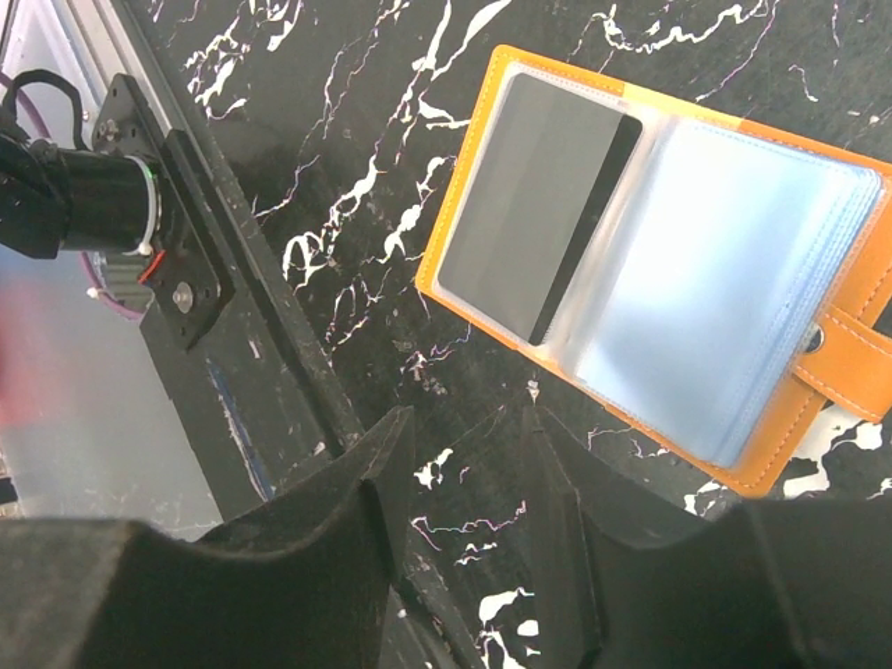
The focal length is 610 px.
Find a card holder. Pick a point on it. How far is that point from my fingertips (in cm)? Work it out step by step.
Where the fingertips would meet: pixel (467, 418), depth: about 14.9 cm
Card holder: pixel (664, 237), depth: about 18.9 cm
Ahead = object depth - fingertip depth = 18.9 - 14.9 = 4.0 cm
Right of the fingertips: about 6.1 cm
Down from the fingertips: about -5.1 cm
Straight-line distance = sqrt(ahead^2 + right^2 + down^2) = sqrt(4.0^2 + 6.1^2 + (-5.1)^2) = 8.9 cm
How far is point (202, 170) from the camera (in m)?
0.37
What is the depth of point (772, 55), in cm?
17.9
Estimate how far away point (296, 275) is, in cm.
32.5
